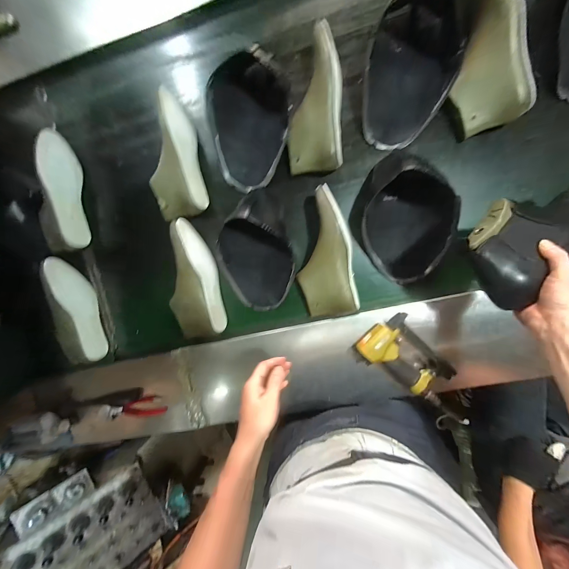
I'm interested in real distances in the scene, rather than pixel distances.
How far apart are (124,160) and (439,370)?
97.4 centimetres

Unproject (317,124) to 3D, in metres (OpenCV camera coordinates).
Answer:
(0.071, -0.346, 0.553)

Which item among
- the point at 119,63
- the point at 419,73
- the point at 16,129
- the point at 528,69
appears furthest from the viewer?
the point at 16,129

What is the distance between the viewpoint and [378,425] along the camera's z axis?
0.61m

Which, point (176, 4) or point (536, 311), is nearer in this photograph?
point (536, 311)

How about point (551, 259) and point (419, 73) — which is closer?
point (551, 259)

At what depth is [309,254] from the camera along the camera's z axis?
615 millimetres

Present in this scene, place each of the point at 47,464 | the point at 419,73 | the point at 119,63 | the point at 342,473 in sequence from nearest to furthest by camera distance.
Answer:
1. the point at 342,473
2. the point at 419,73
3. the point at 119,63
4. the point at 47,464

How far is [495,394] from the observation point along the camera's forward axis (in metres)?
0.68

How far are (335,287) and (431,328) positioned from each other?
0.810ft

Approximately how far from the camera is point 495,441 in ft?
2.18

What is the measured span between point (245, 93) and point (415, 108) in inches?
14.80

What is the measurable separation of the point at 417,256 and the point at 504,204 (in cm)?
20.8

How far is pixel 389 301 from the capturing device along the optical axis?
2.105 ft

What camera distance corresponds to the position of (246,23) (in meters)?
0.76

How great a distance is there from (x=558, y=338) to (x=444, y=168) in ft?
1.42

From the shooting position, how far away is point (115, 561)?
29.40 inches

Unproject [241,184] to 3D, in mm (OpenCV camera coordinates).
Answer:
(-108, -251, 639)

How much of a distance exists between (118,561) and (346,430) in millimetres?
911

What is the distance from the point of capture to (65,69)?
66.2cm

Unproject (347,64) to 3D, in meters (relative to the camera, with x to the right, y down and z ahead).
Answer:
(0.147, -0.507, 0.592)

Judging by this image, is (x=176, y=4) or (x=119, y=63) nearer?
(x=119, y=63)

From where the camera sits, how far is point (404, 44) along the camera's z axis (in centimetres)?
58.4
